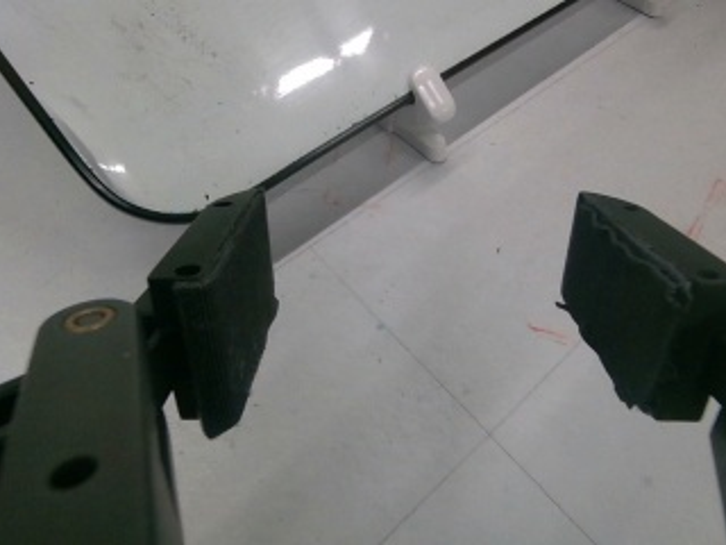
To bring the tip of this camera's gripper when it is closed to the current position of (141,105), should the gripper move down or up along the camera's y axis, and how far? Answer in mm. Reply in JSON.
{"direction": "up", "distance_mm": 46}

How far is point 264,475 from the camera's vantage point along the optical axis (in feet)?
0.475

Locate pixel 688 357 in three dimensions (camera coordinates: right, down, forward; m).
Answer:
(0.053, 0.014, 0.076)

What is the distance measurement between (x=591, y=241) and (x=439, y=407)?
7.8cm

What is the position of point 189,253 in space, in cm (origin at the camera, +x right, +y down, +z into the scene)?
(-2.9, -0.3, 8.6)

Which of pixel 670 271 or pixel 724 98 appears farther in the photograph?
pixel 724 98

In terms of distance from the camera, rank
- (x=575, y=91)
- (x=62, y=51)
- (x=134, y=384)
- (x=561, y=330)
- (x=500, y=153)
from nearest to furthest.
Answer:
(x=134, y=384) < (x=62, y=51) < (x=561, y=330) < (x=500, y=153) < (x=575, y=91)

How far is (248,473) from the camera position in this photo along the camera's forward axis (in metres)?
0.145

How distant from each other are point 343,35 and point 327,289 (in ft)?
0.299

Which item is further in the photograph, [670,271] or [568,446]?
[568,446]

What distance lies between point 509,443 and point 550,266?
6.9cm

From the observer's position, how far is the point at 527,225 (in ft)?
0.628

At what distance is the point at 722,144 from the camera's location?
0.213 metres

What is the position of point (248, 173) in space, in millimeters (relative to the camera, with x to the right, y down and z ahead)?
(-37, -32, 164)

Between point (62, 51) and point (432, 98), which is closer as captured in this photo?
point (62, 51)

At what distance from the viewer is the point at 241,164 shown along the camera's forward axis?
163 millimetres

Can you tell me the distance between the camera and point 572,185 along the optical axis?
20.2 centimetres

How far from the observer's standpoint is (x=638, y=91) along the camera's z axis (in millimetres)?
233

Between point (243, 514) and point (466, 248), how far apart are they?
116 mm

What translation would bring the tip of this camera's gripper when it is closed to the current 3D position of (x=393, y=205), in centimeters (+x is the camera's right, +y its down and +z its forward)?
(0.2, -2.2, 9.1)

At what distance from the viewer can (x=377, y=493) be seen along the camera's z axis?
0.462 ft

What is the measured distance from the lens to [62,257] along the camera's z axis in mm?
190

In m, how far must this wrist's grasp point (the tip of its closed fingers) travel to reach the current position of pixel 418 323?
0.067

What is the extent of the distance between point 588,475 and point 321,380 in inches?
3.38

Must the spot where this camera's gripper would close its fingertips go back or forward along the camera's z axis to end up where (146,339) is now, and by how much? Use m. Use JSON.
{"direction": "back", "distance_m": 0.027}

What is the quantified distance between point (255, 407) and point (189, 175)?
75mm

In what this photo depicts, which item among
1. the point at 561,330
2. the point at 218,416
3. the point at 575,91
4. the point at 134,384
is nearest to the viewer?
the point at 134,384
